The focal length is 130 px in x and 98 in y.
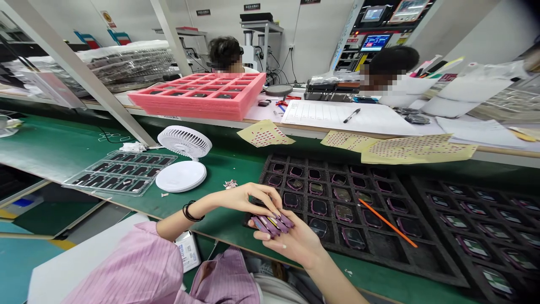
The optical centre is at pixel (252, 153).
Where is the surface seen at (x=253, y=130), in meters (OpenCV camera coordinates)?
(0.003, -0.094, 0.414)

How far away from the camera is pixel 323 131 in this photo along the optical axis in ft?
1.13

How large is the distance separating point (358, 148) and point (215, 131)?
90.0cm

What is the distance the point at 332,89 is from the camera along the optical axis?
45.8cm

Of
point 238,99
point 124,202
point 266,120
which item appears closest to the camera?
point 238,99

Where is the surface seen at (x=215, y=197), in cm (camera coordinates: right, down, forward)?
(-7.2, 11.2, 25.6)

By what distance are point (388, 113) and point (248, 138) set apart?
41.6cm

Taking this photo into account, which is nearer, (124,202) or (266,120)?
(266,120)

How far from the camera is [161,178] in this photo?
460mm

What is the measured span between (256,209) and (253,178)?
276 millimetres

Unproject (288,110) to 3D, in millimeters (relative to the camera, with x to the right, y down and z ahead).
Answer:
(110, -173, 412)

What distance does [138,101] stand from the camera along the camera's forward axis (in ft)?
1.21

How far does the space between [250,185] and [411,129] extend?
0.41 meters

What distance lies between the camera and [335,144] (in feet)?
1.21

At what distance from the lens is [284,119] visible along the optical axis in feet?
1.19

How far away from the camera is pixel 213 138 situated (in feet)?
3.57

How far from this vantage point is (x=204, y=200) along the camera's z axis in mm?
259

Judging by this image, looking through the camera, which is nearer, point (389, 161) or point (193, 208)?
point (193, 208)

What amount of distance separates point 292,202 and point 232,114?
35.9 cm

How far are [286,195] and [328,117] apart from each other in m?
0.32

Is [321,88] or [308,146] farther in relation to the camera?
[308,146]

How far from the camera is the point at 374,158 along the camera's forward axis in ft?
1.24

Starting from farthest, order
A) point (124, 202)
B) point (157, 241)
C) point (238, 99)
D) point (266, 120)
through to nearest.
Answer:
point (124, 202) > point (266, 120) > point (238, 99) > point (157, 241)
